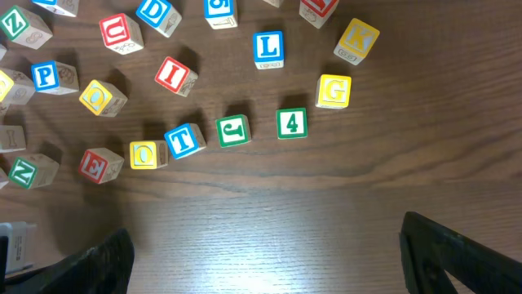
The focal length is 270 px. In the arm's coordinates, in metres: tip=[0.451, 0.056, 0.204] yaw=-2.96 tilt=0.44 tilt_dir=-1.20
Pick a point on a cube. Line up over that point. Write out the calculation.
Cube: at (102, 98)
Spot straight below the gripper: (275, 176)
Gap right in the picture: about -0.188 m
Gap up in the picture: about 0.086 m
Picture right, in the arm's axes = (cos(yaw), sin(yaw)) = (cos(-2.96), sin(-2.96)) = (-0.984, -0.181)
Picture up, in the arm's axes = (-sin(yaw), cos(yaw)) = (0.181, -0.984)
Move = gap right * picture right + gap up * picture up = -0.188 * (-0.984, -0.181) + 0.086 * (0.181, -0.984) = (0.201, -0.051) m
Target = tip + move = (0.451, 0.056) + (0.201, -0.051) = (0.652, 0.005) m
Distance to move = sqrt(0.201^2 + (-0.051)^2) = 0.207 m
Already lined up (within 0.02 m)? 0.207 >= 0.02, so no
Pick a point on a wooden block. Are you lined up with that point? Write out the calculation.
Wooden block: at (35, 168)
Spot straight below the gripper: (275, 176)
Gap right in the picture: about -0.273 m
Gap up in the picture: about 0.008 m
Picture right, in the arm's axes = (cos(yaw), sin(yaw)) = (cos(-2.96), sin(-2.96)) = (-0.984, -0.181)
Picture up, in the arm's axes = (-sin(yaw), cos(yaw)) = (0.181, -0.984)
Move = gap right * picture right + gap up * picture up = -0.273 * (-0.984, -0.181) + 0.008 * (0.181, -0.984) = (0.270, 0.042) m
Target = tip + move = (0.451, 0.056) + (0.270, 0.042) = (0.721, 0.098) m
Distance to move = sqrt(0.270^2 + 0.042^2) = 0.273 m
Lined up (within 0.02 m)? 0.273 >= 0.02, so no
